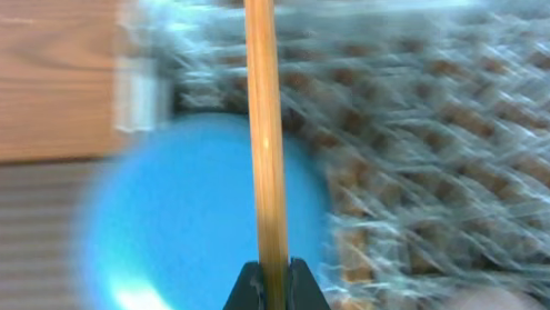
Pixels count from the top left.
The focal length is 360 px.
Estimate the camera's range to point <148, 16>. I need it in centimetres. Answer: Approximately 32.7 centimetres.
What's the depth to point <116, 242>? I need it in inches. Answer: The depth is 8.8 inches.
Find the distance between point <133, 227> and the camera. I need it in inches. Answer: Its depth is about 9.0 inches.
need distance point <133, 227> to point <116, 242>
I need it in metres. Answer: I get 0.014 metres.
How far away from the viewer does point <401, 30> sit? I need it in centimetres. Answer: 37.9 centimetres from the camera.
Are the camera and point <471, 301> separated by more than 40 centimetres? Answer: no
